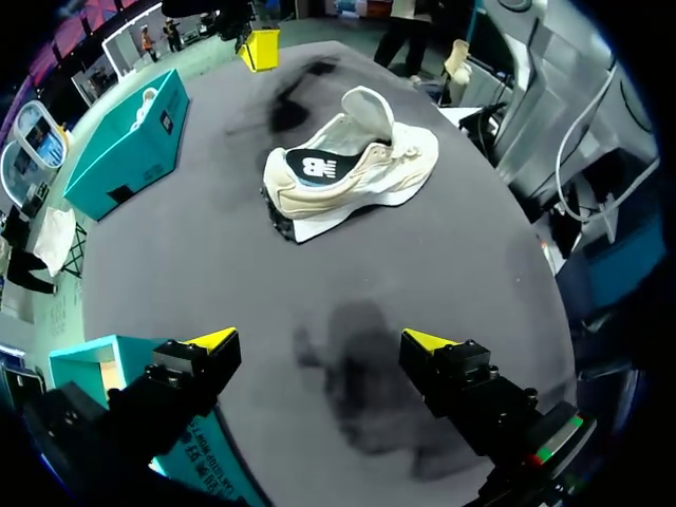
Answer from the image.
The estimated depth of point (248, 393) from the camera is 23 centimeters.
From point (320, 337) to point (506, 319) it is 28 centimeters.
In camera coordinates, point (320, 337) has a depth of 26 centimeters.
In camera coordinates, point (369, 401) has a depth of 23 centimeters.
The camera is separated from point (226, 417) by 22 centimeters.
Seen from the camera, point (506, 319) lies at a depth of 25 centimeters.
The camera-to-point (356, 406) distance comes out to 22 centimeters.
